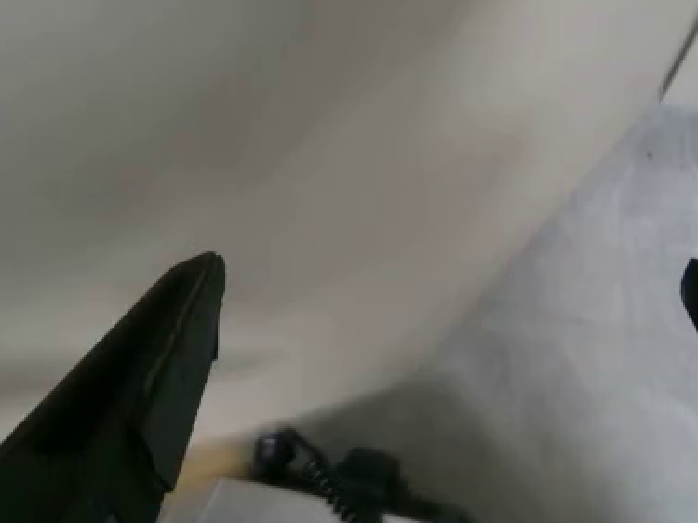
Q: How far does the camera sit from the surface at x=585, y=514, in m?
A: 0.672m
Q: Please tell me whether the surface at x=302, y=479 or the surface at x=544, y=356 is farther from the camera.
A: the surface at x=544, y=356
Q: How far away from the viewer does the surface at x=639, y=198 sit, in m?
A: 0.693m
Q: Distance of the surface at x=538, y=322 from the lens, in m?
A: 0.709m
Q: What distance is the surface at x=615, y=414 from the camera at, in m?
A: 0.671m
